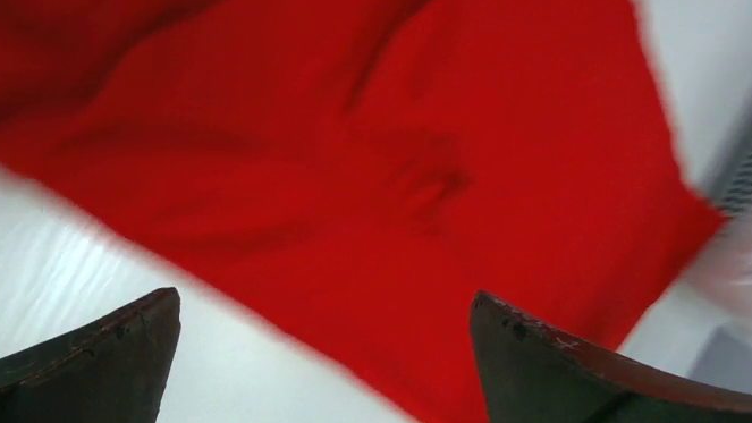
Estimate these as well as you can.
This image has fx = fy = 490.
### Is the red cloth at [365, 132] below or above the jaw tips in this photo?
above

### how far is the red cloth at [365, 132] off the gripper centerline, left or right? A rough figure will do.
1 in right

